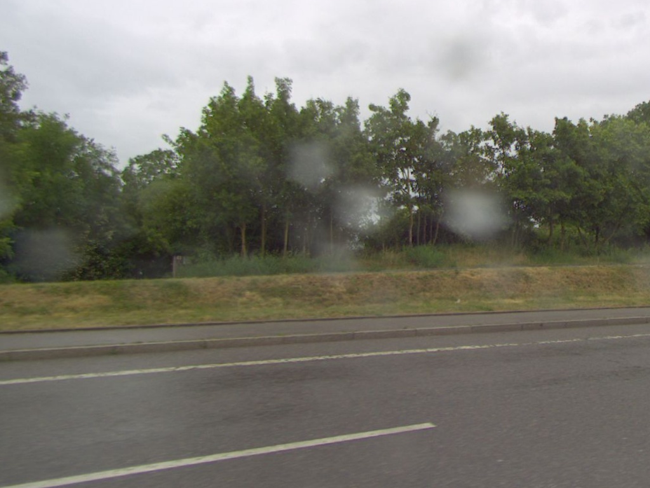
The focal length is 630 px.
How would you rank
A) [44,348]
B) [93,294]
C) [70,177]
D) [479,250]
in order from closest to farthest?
[44,348]
[93,294]
[479,250]
[70,177]

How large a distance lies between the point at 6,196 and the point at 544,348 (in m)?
15.9

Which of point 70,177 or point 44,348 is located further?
point 70,177

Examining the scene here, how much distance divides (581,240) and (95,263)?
72.7 ft

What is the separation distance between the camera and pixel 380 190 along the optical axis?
2092cm

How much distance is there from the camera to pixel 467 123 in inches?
997

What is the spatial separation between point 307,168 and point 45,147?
14656 mm

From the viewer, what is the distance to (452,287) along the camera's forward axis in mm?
14142

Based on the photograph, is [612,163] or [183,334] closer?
[183,334]

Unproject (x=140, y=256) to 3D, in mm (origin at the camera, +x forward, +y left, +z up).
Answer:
(33016, 8825, -582)

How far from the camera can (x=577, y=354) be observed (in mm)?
7912

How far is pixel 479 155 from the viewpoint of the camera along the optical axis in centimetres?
2517

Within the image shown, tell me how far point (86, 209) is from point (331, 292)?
68.1 feet

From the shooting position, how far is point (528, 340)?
9.04 m

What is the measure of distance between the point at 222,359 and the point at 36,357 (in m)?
2.24

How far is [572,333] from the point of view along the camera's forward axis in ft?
31.7

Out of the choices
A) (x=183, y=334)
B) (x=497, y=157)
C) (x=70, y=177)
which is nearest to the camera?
(x=183, y=334)

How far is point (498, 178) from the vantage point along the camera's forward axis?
85.9ft

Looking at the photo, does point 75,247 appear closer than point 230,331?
No

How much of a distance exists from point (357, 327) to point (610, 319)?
5431 mm

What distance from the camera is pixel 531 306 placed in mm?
12622

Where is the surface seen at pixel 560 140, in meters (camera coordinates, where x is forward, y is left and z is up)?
(25.11, -9.84, 4.21)

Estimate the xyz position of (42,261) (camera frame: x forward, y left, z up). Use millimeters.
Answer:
(29806, 11949, -708)
